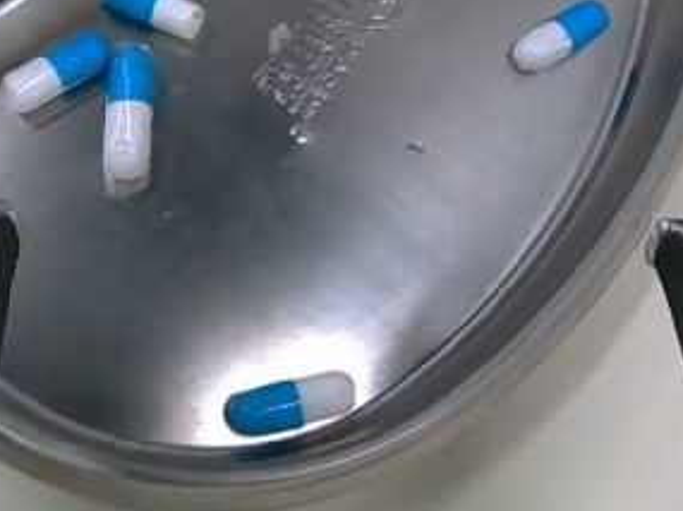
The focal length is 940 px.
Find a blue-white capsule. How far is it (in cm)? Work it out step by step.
Location: (281, 406)
Opposite edges: (226, 416), (353, 393)
Apparent size = sqrt((353 - 226)^2 + (416 - 393)^2) = 129 px
Physical size ≈ 2.1 cm
Distance from the camera = focal length * physical size / apparent size = 940 * 2.1 / 129 = 15.3 cm
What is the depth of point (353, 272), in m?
0.16
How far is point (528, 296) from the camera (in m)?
0.16
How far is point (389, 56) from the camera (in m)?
0.18
